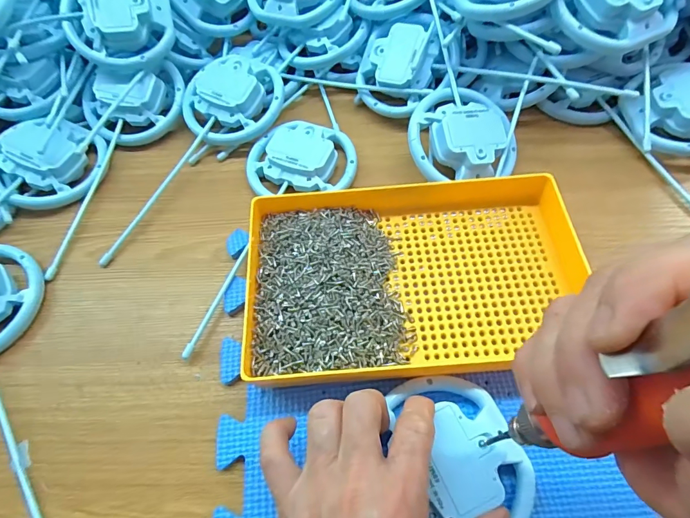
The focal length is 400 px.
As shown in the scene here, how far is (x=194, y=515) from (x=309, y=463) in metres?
0.113

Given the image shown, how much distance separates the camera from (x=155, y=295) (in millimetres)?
338

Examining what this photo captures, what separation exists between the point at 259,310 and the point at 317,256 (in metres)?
0.059

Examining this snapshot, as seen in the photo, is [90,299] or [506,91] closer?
[90,299]

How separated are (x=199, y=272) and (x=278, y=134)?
14.9 centimetres

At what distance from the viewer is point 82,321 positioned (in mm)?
329

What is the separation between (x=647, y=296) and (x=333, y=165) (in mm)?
304

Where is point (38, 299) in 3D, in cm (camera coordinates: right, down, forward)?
(-26.0, 3.5, 33.5)

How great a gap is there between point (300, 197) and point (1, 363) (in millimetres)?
268

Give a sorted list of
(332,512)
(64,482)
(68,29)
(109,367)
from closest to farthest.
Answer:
(332,512)
(64,482)
(109,367)
(68,29)

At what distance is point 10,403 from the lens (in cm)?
29.6

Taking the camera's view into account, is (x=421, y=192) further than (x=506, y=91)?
No

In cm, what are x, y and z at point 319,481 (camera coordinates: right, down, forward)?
(-1.3, 11.2, 20.0)

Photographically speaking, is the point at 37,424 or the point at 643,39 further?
the point at 643,39

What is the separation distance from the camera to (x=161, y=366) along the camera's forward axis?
308 mm

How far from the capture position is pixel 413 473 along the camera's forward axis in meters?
0.192

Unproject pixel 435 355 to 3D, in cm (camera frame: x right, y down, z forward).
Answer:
(6.4, 6.8, 28.0)

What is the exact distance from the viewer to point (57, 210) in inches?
15.50

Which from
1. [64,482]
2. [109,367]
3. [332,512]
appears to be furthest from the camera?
[109,367]

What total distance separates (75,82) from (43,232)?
0.532 ft

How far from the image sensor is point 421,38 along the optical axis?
38.2cm

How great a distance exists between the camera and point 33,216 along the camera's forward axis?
0.387 meters

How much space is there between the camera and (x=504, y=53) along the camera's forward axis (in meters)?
0.403
